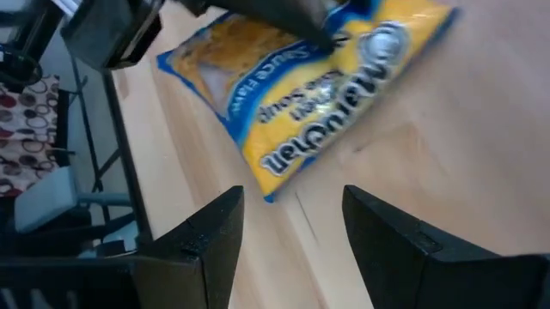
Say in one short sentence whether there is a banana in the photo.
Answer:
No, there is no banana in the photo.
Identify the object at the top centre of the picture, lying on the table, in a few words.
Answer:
A shiny food packet
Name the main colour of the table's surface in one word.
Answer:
Brown
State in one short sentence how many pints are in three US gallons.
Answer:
There are 24 US pints in three US gallons.
Find the left/right offset of the packet at pixel [310, 112] relative to the tips of the gripper. Answer in cm. Use a full sentence.
Answer:
Taken left-right from the claw, the packet at pixel [310, 112] is located 0.8 cm to the right.
